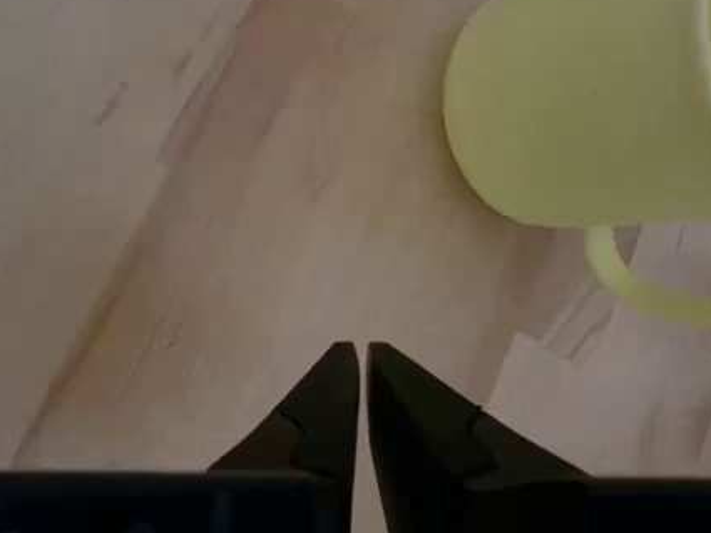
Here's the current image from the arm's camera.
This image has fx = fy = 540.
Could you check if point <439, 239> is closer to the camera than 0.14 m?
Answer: No.
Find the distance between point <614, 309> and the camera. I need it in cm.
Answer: 23.8
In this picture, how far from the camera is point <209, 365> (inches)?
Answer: 6.0
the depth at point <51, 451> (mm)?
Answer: 132
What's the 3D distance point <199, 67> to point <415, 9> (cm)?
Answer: 8.0
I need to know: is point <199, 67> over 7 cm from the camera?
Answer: Yes.
